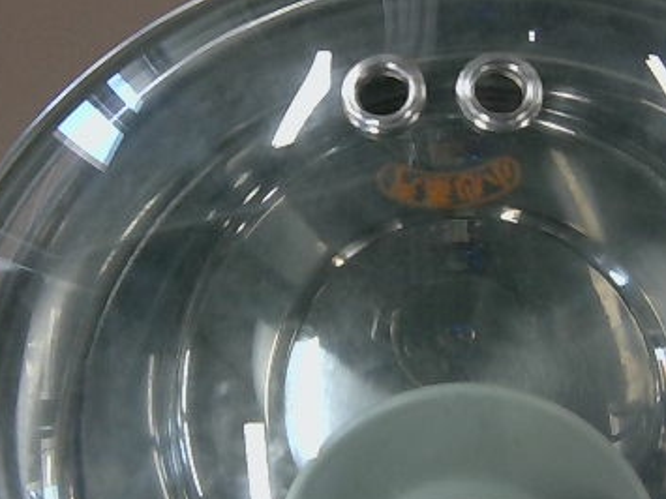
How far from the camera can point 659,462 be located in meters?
0.261

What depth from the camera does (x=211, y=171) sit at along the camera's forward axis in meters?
0.230

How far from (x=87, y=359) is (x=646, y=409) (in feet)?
0.536

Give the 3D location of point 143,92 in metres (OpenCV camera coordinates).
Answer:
(-0.042, -0.035, 0.200)

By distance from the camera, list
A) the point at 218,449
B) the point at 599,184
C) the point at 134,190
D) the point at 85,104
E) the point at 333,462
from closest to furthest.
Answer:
the point at 333,462
the point at 85,104
the point at 134,190
the point at 599,184
the point at 218,449

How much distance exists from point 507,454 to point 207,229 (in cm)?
12.3

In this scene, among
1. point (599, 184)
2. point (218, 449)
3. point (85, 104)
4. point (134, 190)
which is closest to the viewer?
point (85, 104)

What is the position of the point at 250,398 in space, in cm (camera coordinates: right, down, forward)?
(-2.6, 4.7, 28.0)

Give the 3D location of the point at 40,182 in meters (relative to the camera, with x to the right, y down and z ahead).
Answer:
(-0.064, -0.015, 0.198)

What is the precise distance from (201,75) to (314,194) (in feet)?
0.212

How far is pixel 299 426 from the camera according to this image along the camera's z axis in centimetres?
28.5

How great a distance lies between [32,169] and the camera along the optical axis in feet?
0.641

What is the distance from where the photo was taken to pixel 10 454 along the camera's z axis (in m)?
0.209

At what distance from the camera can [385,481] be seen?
152mm

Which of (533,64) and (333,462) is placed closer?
(333,462)

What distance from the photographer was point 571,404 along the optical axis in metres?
0.270

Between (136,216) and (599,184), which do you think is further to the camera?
(599,184)

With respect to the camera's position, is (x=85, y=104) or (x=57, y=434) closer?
(x=85, y=104)

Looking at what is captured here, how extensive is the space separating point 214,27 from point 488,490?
0.382ft

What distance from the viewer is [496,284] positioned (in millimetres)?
275

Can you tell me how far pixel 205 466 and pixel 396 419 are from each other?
128 millimetres

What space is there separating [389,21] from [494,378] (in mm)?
127

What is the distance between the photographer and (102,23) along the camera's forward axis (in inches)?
13.35
